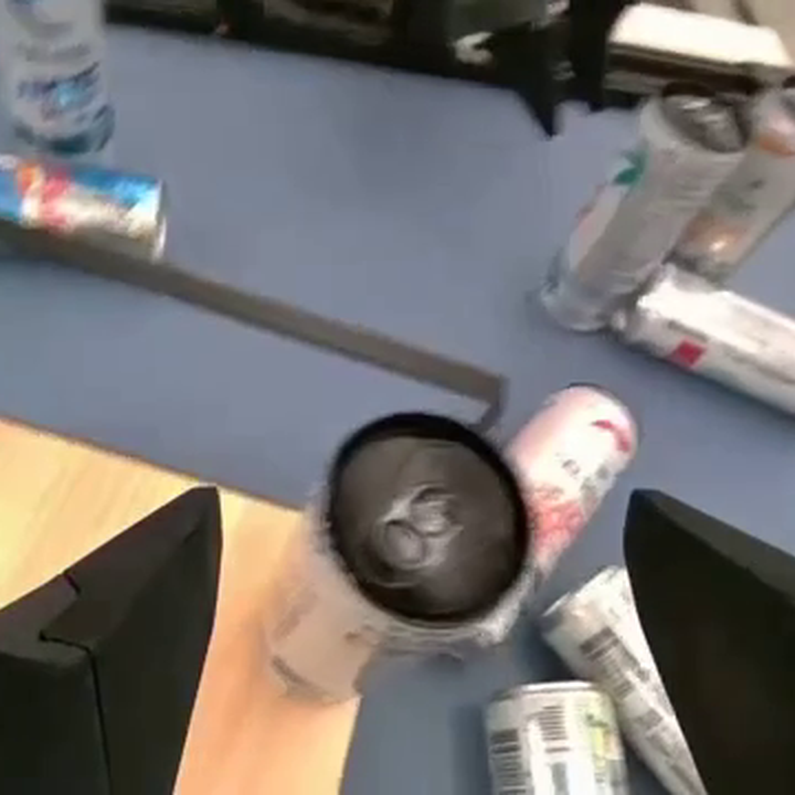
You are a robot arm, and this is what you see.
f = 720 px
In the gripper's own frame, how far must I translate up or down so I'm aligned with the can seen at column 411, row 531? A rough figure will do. 3 cm down
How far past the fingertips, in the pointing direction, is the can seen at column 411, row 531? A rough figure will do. 5 cm
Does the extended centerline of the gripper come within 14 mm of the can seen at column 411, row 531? no
